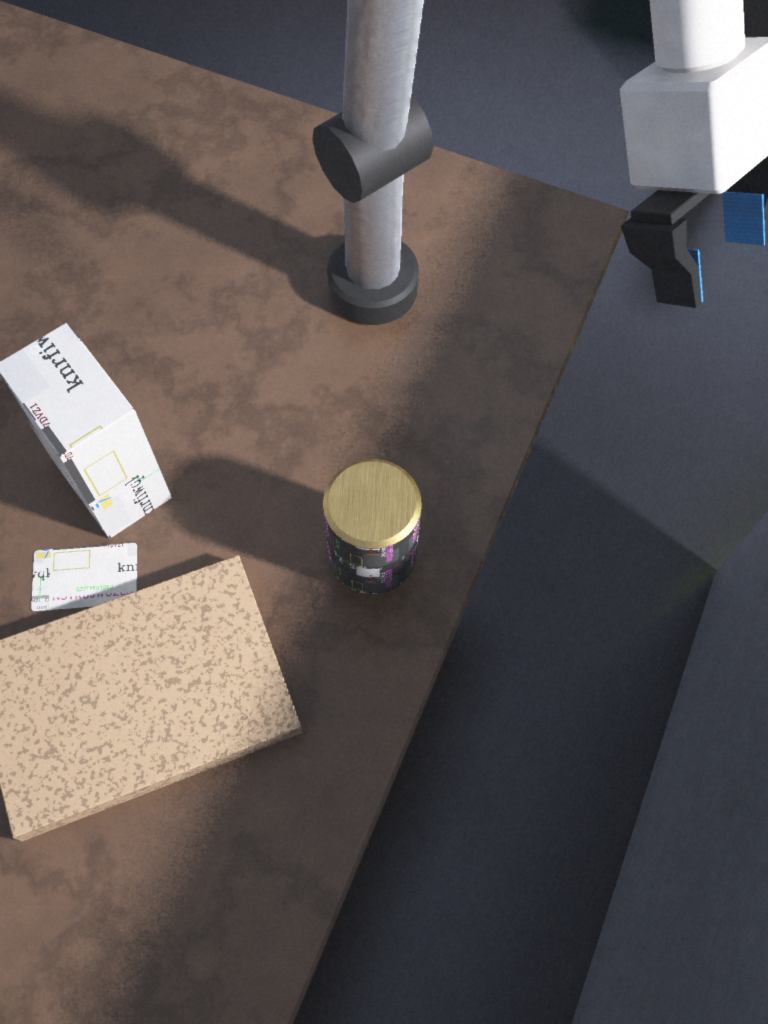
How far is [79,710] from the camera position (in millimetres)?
810

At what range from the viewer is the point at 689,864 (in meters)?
1.11

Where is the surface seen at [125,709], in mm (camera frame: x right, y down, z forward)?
(-199, 152, 811)

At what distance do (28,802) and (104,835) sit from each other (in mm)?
62

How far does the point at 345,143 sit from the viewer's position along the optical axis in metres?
0.78

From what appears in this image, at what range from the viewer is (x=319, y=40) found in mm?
2111

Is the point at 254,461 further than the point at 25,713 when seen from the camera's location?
Yes

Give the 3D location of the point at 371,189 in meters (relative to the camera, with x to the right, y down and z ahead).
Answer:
(-0.010, -0.249, 0.813)

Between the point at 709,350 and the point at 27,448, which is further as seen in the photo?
the point at 709,350

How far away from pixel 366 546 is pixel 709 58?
15.99 inches

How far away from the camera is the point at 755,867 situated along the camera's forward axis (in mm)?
894

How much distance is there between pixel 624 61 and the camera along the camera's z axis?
6.873 feet

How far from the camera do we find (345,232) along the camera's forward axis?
35.96 inches

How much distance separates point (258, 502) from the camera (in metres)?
0.91

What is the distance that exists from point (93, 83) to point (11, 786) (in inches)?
28.50

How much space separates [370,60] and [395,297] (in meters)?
0.27

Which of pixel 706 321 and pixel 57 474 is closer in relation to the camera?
pixel 57 474

